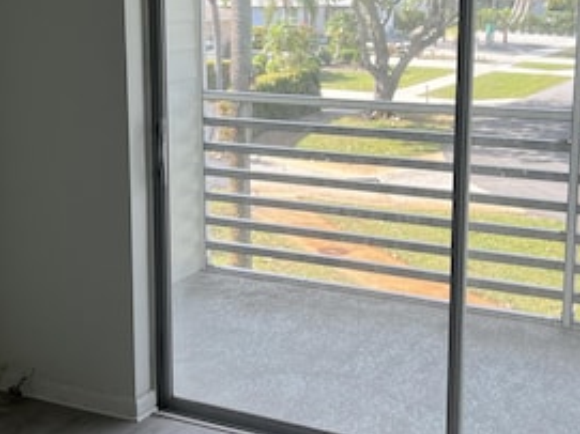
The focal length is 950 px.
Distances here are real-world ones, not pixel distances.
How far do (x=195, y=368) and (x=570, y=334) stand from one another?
1.50 metres

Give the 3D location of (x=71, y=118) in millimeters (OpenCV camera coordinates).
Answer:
(-831, -375, 3588)

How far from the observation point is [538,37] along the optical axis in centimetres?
336

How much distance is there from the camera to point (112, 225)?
361cm

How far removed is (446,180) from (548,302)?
83 cm

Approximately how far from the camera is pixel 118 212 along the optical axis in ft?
11.8

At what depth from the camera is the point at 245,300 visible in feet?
12.8

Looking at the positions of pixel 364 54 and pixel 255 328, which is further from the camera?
pixel 255 328

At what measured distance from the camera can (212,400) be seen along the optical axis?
3.79m

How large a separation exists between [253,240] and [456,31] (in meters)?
1.22

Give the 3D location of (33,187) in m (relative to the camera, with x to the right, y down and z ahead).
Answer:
(-1.02, -0.12, 3.75)

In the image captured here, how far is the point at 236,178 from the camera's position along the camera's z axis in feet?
12.2

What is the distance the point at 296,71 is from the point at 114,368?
1.36 metres

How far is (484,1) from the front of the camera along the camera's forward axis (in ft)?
10.1

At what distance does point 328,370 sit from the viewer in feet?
12.6

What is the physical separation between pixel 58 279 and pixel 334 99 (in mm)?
1323

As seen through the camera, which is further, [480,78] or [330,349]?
[330,349]

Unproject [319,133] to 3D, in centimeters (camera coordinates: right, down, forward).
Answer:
(11, -31, 351)

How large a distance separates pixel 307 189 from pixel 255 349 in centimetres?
76

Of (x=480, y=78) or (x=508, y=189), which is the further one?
(x=508, y=189)

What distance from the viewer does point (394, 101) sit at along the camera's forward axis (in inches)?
131
